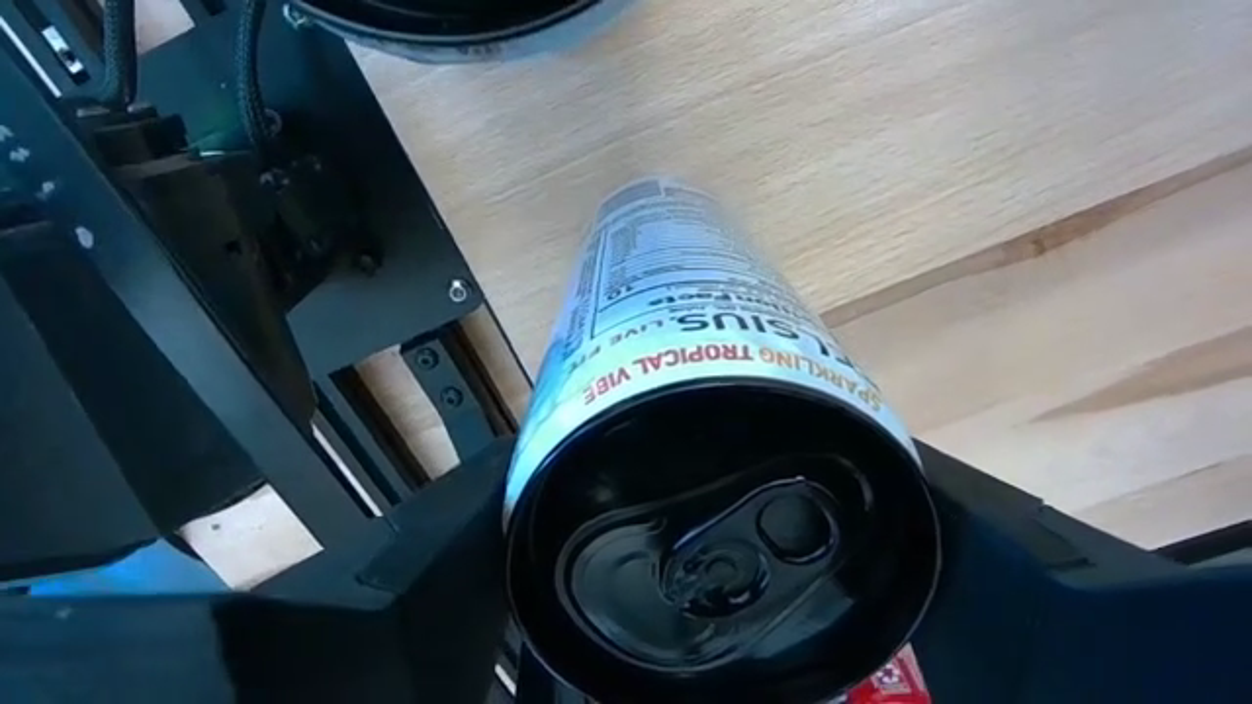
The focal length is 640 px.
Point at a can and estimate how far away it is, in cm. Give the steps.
Location: (724, 527)
Edge pixels: (518, 441), (909, 438)
Apparent size = sqrt((909 - 518)**2 + (441 - 438)**2) = 391 px
Actual size ~ 4.8 cm
Depth = focal length * actual size / apparent size = 640 * 4.8 / 391 = 7.9 cm
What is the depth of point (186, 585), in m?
0.318
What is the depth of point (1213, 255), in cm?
28.7
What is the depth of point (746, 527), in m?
0.076
